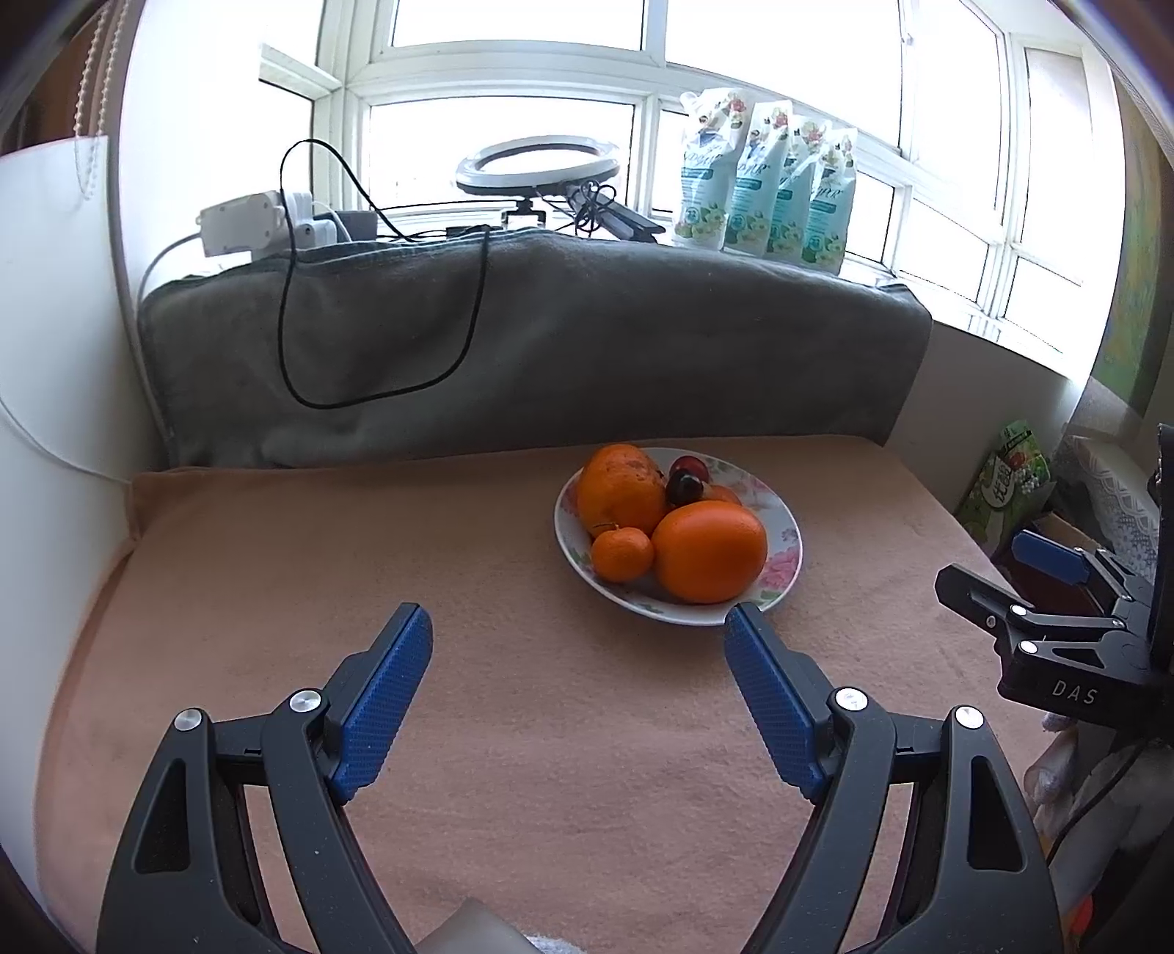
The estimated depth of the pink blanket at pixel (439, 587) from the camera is 287mm.
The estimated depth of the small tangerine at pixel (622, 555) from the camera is 257mm.
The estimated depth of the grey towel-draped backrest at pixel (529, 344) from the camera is 326mm.
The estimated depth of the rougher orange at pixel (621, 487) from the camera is 283mm.
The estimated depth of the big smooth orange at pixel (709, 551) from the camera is 254mm.
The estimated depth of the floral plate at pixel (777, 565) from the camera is 290mm.
